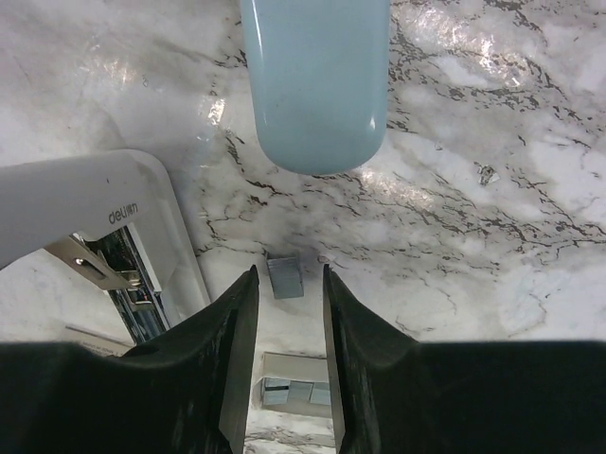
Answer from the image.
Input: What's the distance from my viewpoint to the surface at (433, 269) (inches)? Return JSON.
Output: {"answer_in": 6.2}
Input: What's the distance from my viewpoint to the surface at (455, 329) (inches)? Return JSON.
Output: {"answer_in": 7.0}
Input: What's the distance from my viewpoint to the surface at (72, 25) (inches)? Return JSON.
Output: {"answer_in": 4.3}
